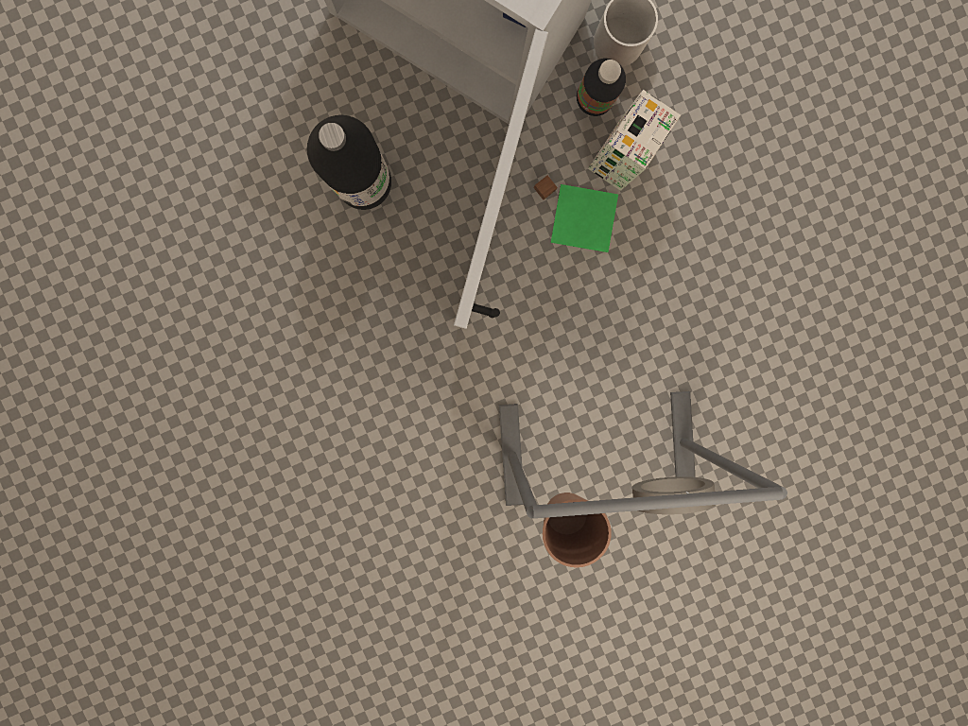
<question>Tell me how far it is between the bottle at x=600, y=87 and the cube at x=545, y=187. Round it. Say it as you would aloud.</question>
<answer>Seventeen centimetres.</answer>
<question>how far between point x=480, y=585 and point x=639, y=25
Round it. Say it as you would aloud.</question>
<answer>Ninety-one centimetres.</answer>
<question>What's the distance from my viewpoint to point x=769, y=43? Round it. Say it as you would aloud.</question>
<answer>One hundred thirty centimetres.</answer>
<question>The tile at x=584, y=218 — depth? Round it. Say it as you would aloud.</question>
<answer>One hundred thirty centimetres.</answer>
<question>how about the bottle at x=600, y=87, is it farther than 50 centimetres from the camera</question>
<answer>Yep.</answer>
